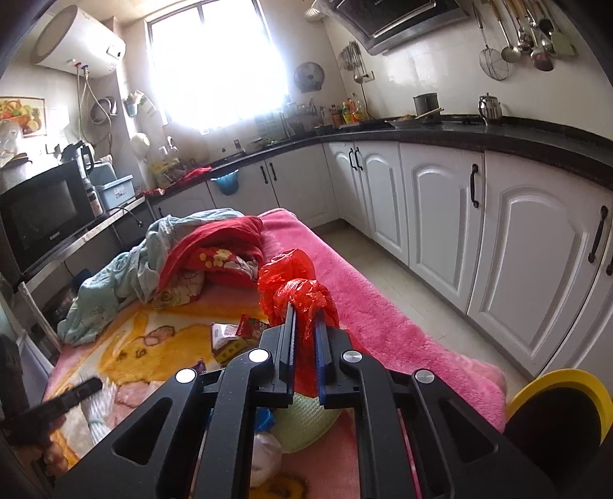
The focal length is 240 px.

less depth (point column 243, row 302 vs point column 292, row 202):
Point column 243, row 302
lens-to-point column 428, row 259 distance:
0.90 m
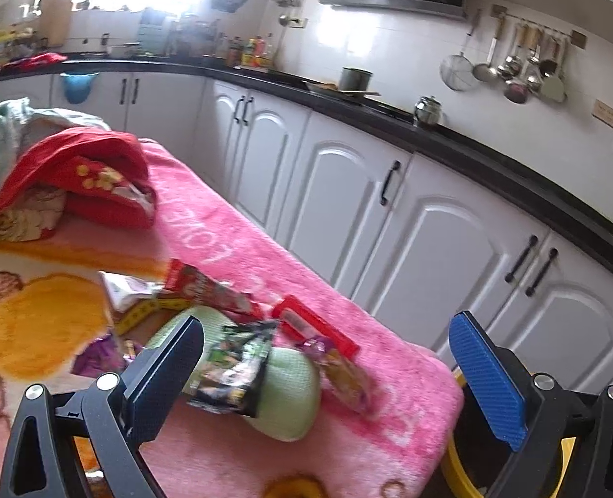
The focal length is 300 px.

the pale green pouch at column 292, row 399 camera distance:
0.20 m
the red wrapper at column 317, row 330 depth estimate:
0.28 m
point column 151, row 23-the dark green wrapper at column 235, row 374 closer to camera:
The dark green wrapper at column 235, row 374
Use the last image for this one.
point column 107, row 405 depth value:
0.06 m
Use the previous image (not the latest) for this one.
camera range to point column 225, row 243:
0.45 m
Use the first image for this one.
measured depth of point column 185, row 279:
0.45 m
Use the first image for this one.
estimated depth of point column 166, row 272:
0.43 m
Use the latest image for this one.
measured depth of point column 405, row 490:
0.17 m
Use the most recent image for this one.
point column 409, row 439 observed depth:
0.22 m
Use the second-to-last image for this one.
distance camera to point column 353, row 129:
1.13 m
